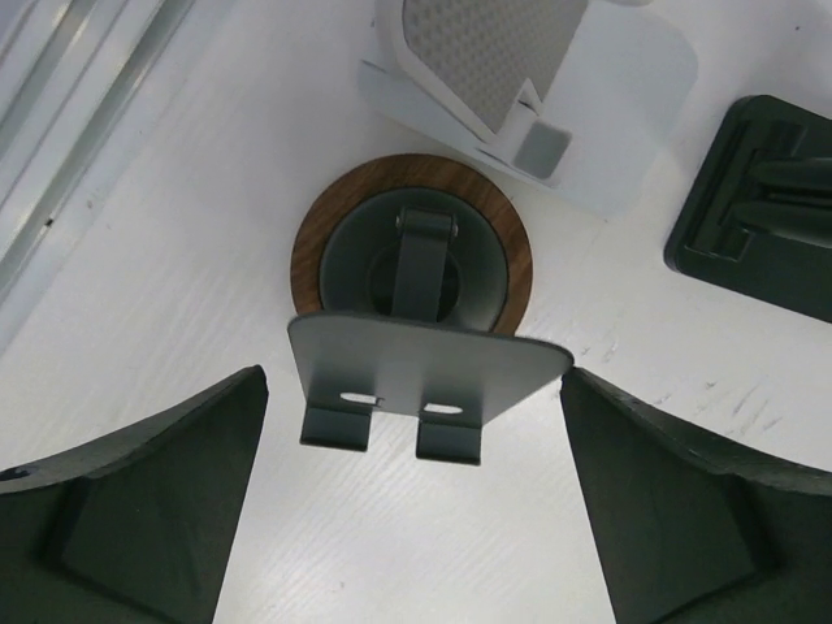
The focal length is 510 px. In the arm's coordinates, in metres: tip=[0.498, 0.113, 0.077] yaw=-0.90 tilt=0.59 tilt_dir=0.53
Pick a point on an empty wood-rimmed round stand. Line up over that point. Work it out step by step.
Empty wood-rimmed round stand: at (410, 278)
Going straight down, the gripper lands at: (413, 378)
Error right in the image: about 0.002 m
Error up in the image: about 0.022 m
Image right, in the arm's axes = (cos(yaw), sin(yaw)) = (cos(-0.90), sin(-0.90)) = (0.622, -0.783)
Image up, in the arm's axes = (-sin(yaw), cos(yaw)) = (0.783, 0.622)
Move = error right * image right + error up * image up = 0.002 * (0.622, -0.783) + 0.022 * (0.783, 0.622) = (0.018, 0.012) m
New position = tip + move = (0.498, 0.113) + (0.018, 0.012) = (0.516, 0.125) m
Distance to move = sqrt(0.018^2 + 0.012^2) = 0.022 m
Lined up before moving (within 0.02 m)? 0.022 >= 0.02, so no
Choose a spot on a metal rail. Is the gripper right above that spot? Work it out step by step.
Metal rail: at (78, 117)
Going straight down, the gripper lands at: (413, 378)
Error right in the image: about -0.116 m
Error up in the image: about 0.077 m
Image right, in the arm's axes = (cos(yaw), sin(yaw)) = (cos(-0.90), sin(-0.90)) = (0.622, -0.783)
Image up, in the arm's axes = (-sin(yaw), cos(yaw)) = (0.783, 0.622)
Move = error right * image right + error up * image up = -0.116 * (0.622, -0.783) + 0.077 * (0.783, 0.622) = (-0.012, 0.139) m
New position = tip + move = (0.498, 0.113) + (-0.012, 0.139) = (0.486, 0.252) m
Distance to move = sqrt((-0.012)^2 + 0.139^2) = 0.140 m
Lined up (within 0.02 m)? 0.140 >= 0.02, so no
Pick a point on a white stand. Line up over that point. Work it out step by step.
White stand: at (520, 78)
Going straight down, the gripper lands at: (413, 378)
Error right in the image: about 0.024 m
Error up in the image: about 0.079 m
Image right, in the arm's axes = (cos(yaw), sin(yaw)) = (cos(-0.90), sin(-0.90)) = (0.622, -0.783)
Image up, in the arm's axes = (-sin(yaw), cos(yaw)) = (0.783, 0.622)
Move = error right * image right + error up * image up = 0.024 * (0.622, -0.783) + 0.079 * (0.783, 0.622) = (0.077, 0.030) m
New position = tip + move = (0.498, 0.113) + (0.077, 0.030) = (0.575, 0.143) m
Distance to move = sqrt(0.077^2 + 0.030^2) = 0.083 m
Lined up before moving (within 0.02 m)? 0.083 >= 0.02, so no
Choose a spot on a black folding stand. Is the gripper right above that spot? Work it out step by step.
Black folding stand: at (767, 195)
Going straight down, the gripper lands at: (413, 378)
Error right in the image: about 0.125 m
Error up in the image: about 0.050 m
Image right, in the arm's axes = (cos(yaw), sin(yaw)) = (cos(-0.90), sin(-0.90)) = (0.622, -0.783)
Image up, in the arm's axes = (-sin(yaw), cos(yaw)) = (0.783, 0.622)
Move = error right * image right + error up * image up = 0.125 * (0.622, -0.783) + 0.050 * (0.783, 0.622) = (0.117, -0.067) m
New position = tip + move = (0.498, 0.113) + (0.117, -0.067) = (0.615, 0.046) m
Distance to move = sqrt(0.117^2 + (-0.067)^2) = 0.135 m
Lined up (within 0.02 m)? 0.135 >= 0.02, so no
